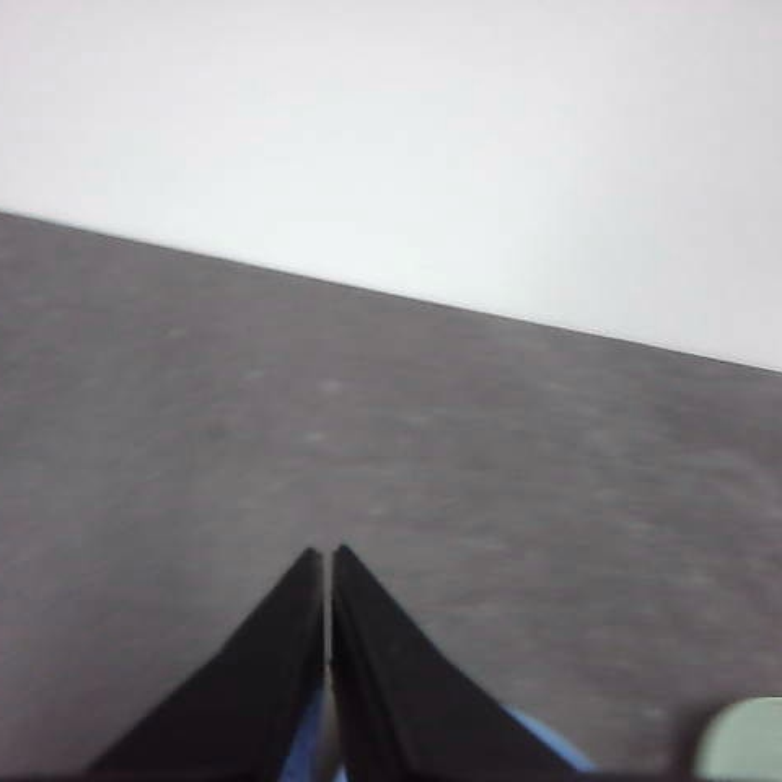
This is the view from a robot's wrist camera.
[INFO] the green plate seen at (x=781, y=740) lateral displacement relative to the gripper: Right by 0.261 m.
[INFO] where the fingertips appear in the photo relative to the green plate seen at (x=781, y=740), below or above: Above.
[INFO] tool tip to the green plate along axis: 0.226 m.
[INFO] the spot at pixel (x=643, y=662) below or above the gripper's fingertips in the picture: Below.
